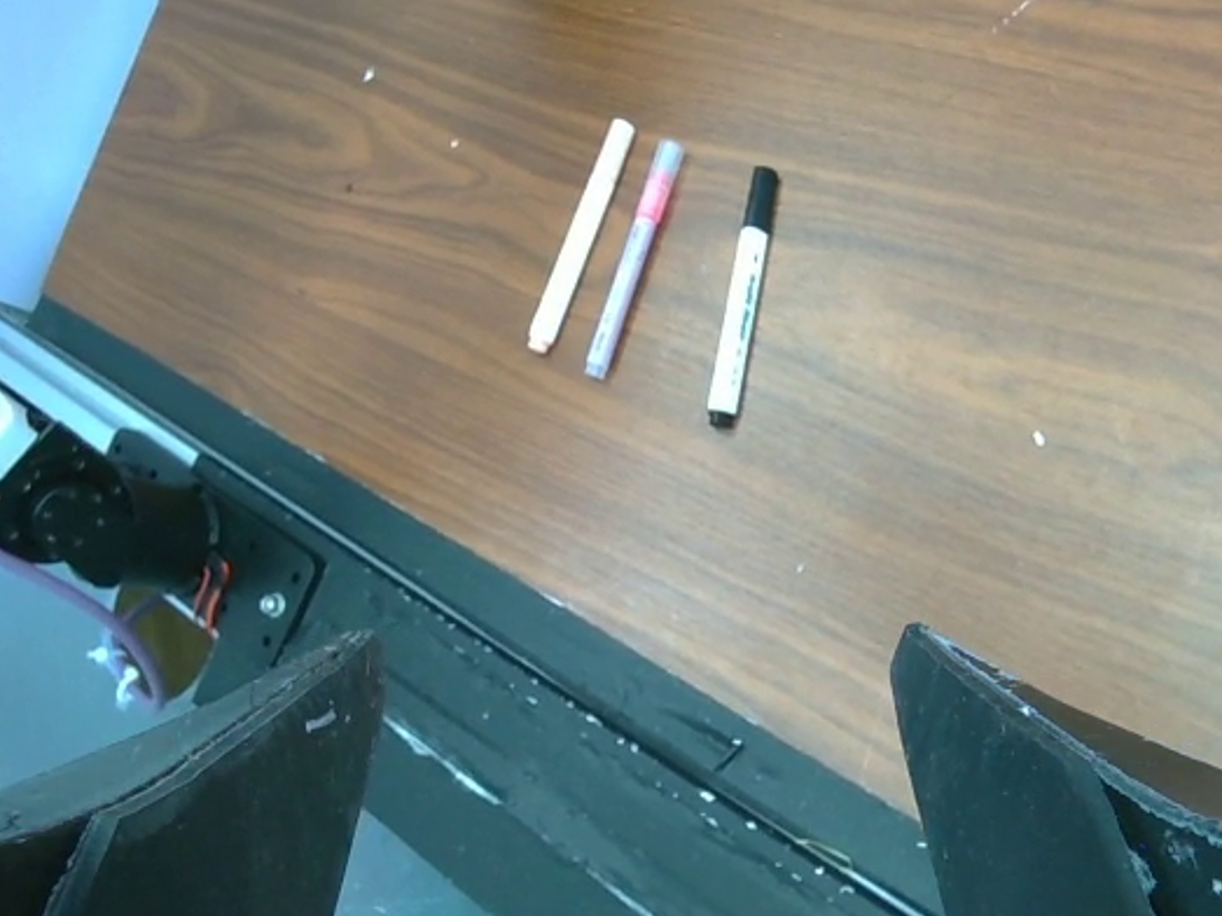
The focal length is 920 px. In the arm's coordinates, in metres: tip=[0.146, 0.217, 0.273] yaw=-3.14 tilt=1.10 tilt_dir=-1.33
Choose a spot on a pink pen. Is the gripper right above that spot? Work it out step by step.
Pink pen: at (667, 157)
Where the gripper would land: (907, 681)
Error right in the picture ≈ -0.098 m
Error up in the picture ≈ 0.253 m
Picture right, in the arm's axes = (cos(yaw), sin(yaw)) = (cos(-3.14), sin(-3.14)) = (-1.000, -0.002)
Picture up, in the arm's axes = (-sin(yaw), cos(yaw)) = (0.002, -1.000)
Move = error right × picture right + error up × picture up = -0.098 × (-1.000, -0.002) + 0.253 × (0.002, -1.000) = (0.099, -0.253) m
Goal = tip + move = (0.146, 0.217) + (0.099, -0.253) = (0.245, -0.036) m
Distance to move = √(0.099² + (-0.253)²) = 0.272 m
Lined up (within 0.02 m)? 0.272 ≥ 0.02, so no
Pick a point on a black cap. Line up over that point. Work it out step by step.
Black cap: at (767, 181)
Where the gripper would land: (907, 681)
Error right in the picture ≈ -0.049 m
Error up in the picture ≈ 0.230 m
Picture right, in the arm's axes = (cos(yaw), sin(yaw)) = (cos(-3.14), sin(-3.14)) = (-1.000, -0.002)
Picture up, in the arm's axes = (-sin(yaw), cos(yaw)) = (0.002, -1.000)
Move = error right × picture right + error up × picture up = -0.049 × (-1.000, -0.002) + 0.230 × (0.002, -1.000) = (0.049, -0.230) m
Goal = tip + move = (0.146, 0.217) + (0.049, -0.230) = (0.195, -0.013) m
Distance to move = √(0.049² + (-0.230)²) = 0.235 m
Lined up already (within 0.02 m)? 0.235 ≥ 0.02, so no
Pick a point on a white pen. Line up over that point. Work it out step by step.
White pen: at (725, 398)
Where the gripper would land: (907, 681)
Error right in the picture ≈ -0.073 m
Error up in the picture ≈ 0.129 m
Picture right, in the arm's axes = (cos(yaw), sin(yaw)) = (cos(-3.14), sin(-3.14)) = (-1.000, -0.002)
Picture up, in the arm's axes = (-sin(yaw), cos(yaw)) = (0.002, -1.000)
Move = error right × picture right + error up × picture up = -0.073 × (-1.000, -0.002) + 0.129 × (0.002, -1.000) = (0.073, -0.129) m
Goal = tip + move = (0.146, 0.217) + (0.073, -0.129) = (0.219, 0.088) m
Distance to move = √(0.073² + (-0.129)²) = 0.148 m
Lined up already (within 0.02 m)? 0.148 ≥ 0.02, so no
